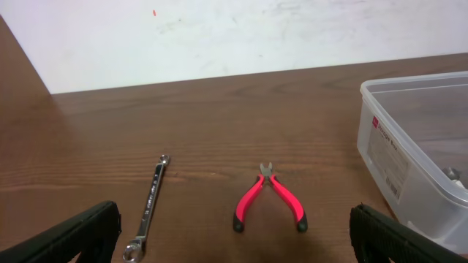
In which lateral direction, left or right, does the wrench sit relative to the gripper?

I'd say left.

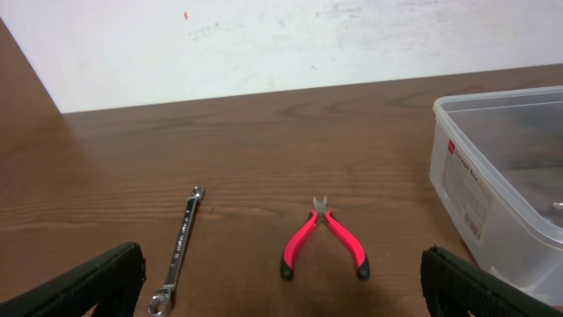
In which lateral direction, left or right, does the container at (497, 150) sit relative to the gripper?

I'd say right.

